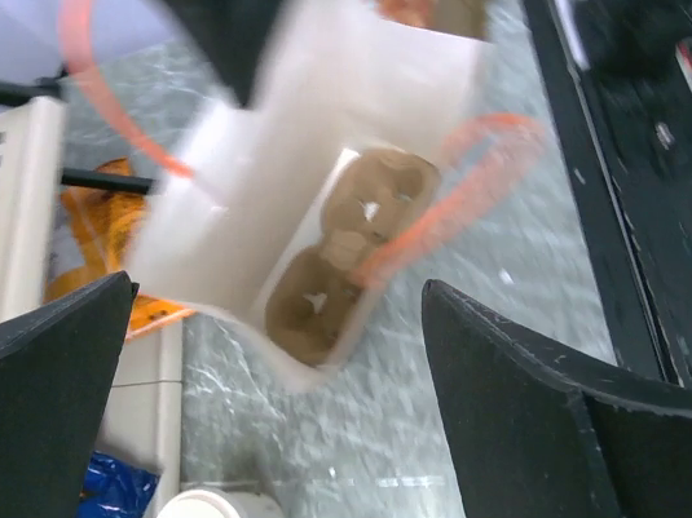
Measured against the lid and the orange bag handle at (510,156), the gripper tips sit closer to the lid.
